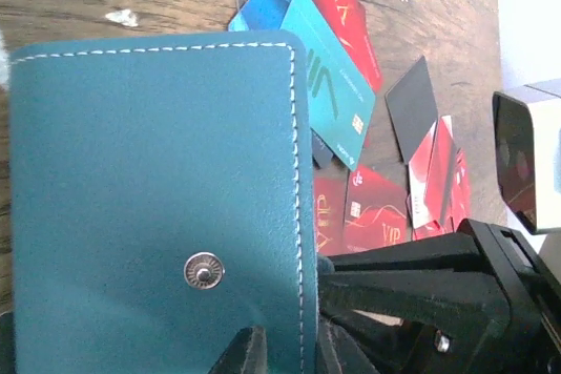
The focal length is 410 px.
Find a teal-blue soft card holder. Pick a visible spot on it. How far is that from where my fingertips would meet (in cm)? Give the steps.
Where the fingertips would meet: at (291, 351), depth ~ 9.5 cm
Teal-blue soft card holder: at (160, 149), depth ~ 9.0 cm
Forward = object depth - fingertip depth = 9.0 - 9.5 = -0.5 cm
Right of the fingertips ~ -2.9 cm
Down from the fingertips ~ -4.6 cm
Straight-line distance = sqrt(forward**2 + right**2 + down**2) = sqrt((-0.5)**2 + (-2.9)**2 + (-4.6)**2) = 5.5 cm
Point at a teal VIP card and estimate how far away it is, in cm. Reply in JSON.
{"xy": [341, 98], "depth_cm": 22.1}
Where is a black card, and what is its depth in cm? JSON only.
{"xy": [412, 103], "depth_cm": 30.8}
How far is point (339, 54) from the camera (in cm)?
21.9
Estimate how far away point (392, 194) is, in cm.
27.9
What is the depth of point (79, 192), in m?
0.09
